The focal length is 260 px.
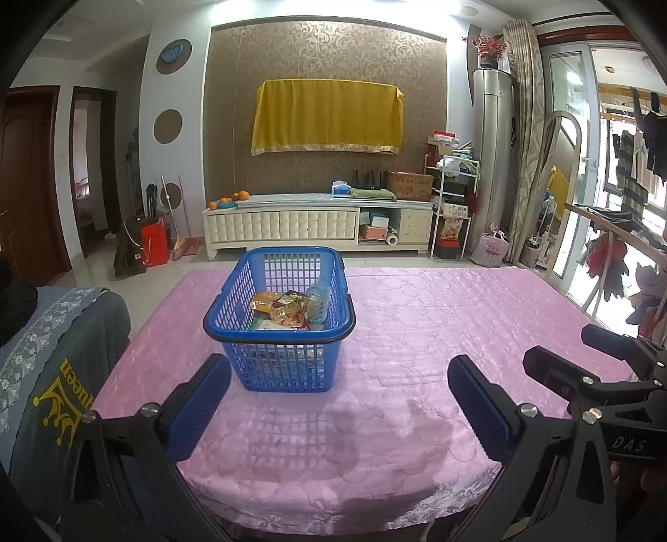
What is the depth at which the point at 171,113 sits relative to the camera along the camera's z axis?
141.0cm

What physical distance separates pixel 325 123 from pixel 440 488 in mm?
1994

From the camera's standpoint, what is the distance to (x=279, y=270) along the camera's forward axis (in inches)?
18.66

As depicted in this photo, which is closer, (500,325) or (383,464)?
(383,464)

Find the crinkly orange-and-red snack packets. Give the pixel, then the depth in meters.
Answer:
(279, 306), 0.417 meters

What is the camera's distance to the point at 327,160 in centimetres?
182.1

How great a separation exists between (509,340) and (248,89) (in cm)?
215.6

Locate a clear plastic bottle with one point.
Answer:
(318, 298)

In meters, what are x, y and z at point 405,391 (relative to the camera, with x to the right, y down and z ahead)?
(0.096, 0.158, 0.330)

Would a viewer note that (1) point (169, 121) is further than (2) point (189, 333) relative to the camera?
Yes

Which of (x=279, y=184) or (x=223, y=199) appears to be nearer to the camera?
(x=223, y=199)

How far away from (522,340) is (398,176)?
5.023ft

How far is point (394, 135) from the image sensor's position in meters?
1.709

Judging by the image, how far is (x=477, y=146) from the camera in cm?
160.0

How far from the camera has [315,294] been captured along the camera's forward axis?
42.0 centimetres

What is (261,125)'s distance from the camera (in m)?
1.573

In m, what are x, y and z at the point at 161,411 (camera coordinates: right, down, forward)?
(-0.058, 0.043, 0.061)

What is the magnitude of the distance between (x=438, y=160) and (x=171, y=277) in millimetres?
2085

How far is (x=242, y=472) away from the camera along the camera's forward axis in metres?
0.207

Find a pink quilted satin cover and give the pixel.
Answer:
(417, 333)
